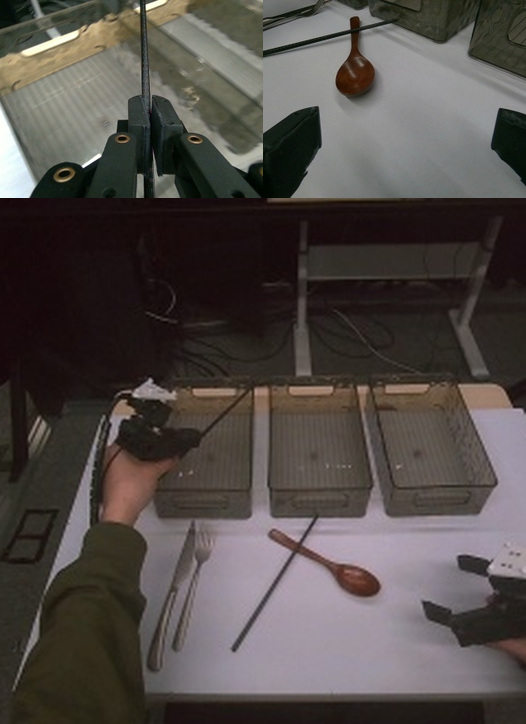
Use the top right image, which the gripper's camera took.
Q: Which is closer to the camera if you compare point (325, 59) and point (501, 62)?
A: Going with point (501, 62).
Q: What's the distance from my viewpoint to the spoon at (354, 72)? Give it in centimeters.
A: Around 17.7 centimetres.
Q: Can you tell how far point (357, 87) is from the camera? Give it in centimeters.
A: It's 16.5 centimetres away.
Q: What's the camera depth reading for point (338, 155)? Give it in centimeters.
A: Roughly 14.1 centimetres.
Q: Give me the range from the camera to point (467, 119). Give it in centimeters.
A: 15.2 centimetres from the camera.
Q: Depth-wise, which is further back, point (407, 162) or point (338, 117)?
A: Point (338, 117), it's more distant.
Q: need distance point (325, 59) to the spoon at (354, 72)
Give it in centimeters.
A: roughly 7.5 centimetres
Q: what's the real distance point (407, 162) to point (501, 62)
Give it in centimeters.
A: They're about 14.2 centimetres apart.
